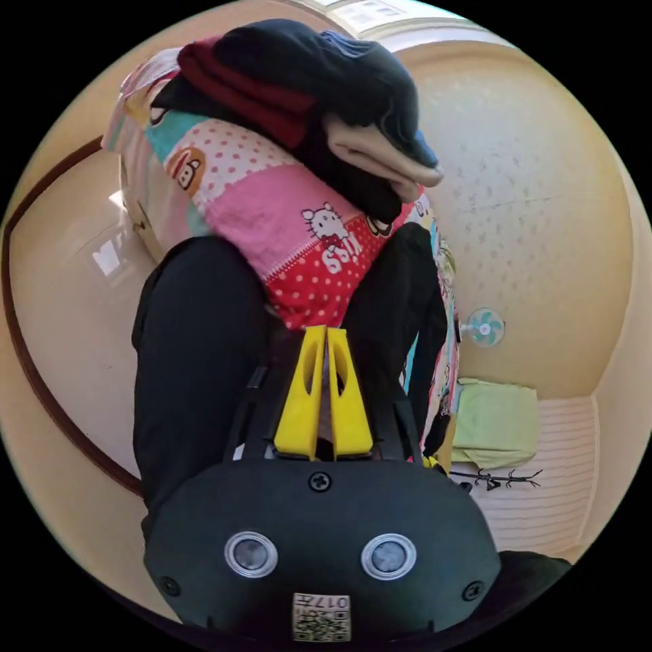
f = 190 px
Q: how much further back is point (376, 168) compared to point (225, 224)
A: 5.6 cm
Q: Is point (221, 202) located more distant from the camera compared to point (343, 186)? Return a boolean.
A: false
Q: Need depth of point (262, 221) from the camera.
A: 19.1 cm
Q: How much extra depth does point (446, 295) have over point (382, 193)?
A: 83.8 cm
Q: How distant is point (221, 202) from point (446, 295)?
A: 133.6 cm
